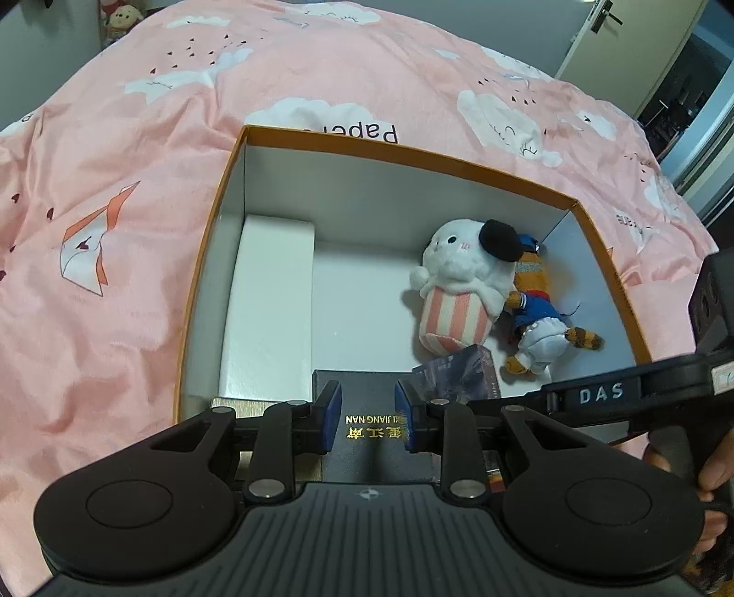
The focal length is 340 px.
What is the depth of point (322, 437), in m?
0.099
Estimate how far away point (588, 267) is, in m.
0.256
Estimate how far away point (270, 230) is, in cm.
25.7
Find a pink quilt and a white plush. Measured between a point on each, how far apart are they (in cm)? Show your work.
Pink quilt: at (110, 172), depth ≈ 25.9 cm
White plush: at (457, 266), depth ≈ 24.0 cm
Gap in the image plane ≈ 34.9 cm
Depth gap = 25.9 - 24.0 = 1.9 cm
Distance = √(gap in the image plane² + depth gap²) = √(34.9² + 1.9²) = 35.0 cm
